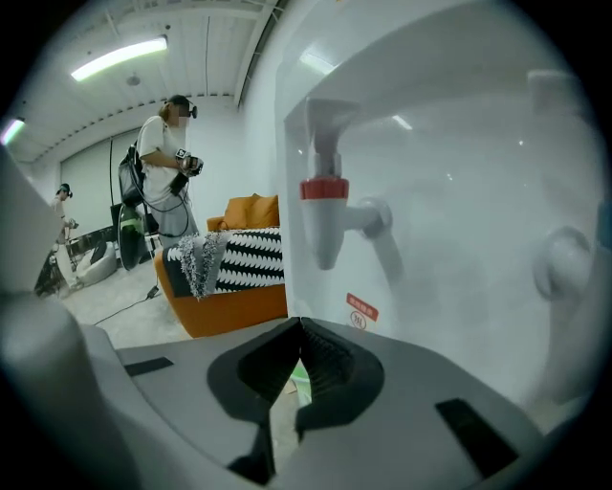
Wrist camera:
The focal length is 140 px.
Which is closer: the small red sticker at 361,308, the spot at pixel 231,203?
the small red sticker at 361,308
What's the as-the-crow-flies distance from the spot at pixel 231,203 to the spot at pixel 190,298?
67.8 inches
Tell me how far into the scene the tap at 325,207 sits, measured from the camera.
2.7 inches
